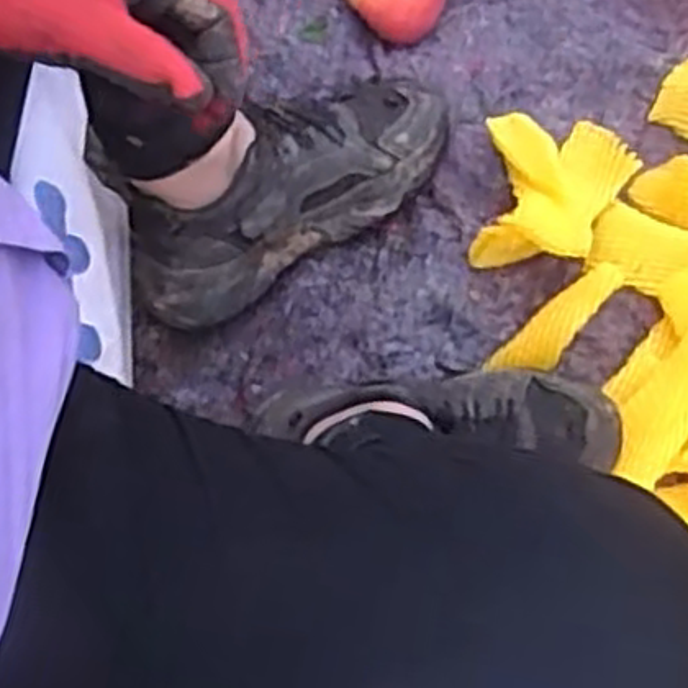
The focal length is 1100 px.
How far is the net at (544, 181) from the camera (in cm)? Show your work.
Edges: (470, 264), (640, 161)
True size ≈ 15.8 cm
Size in the image = √((640 - 470)² + (264 - 161)²) = 199 px
Distance = focal length · true size / size in the image = 1100 · 15.8 / 199 = 87.3 cm
